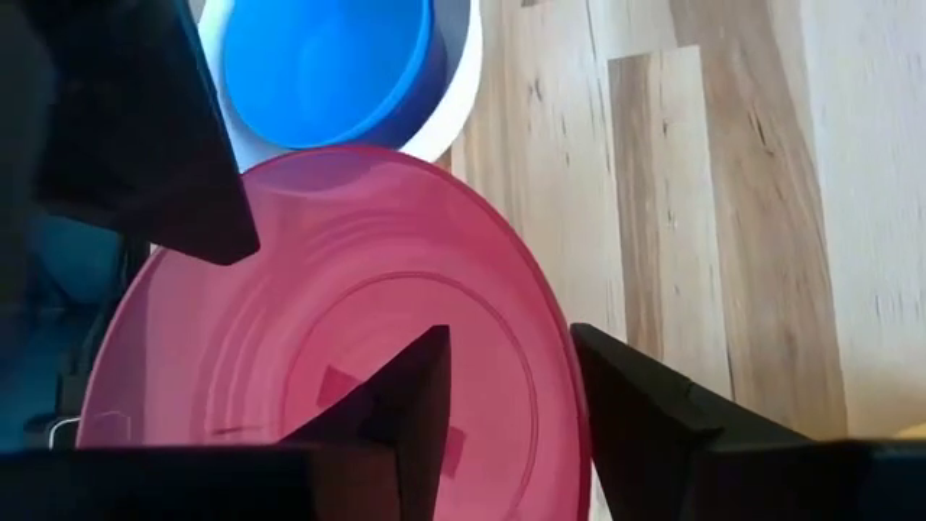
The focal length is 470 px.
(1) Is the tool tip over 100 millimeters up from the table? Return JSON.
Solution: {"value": true}
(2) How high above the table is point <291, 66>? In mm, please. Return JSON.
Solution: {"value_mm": 22}
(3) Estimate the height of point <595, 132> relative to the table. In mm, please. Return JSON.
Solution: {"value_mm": 0}
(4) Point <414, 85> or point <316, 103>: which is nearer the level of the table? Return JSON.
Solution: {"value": "point <316, 103>"}
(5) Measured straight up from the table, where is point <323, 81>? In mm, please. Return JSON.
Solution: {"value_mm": 16}
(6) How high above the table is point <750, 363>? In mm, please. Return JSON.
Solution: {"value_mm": 0}
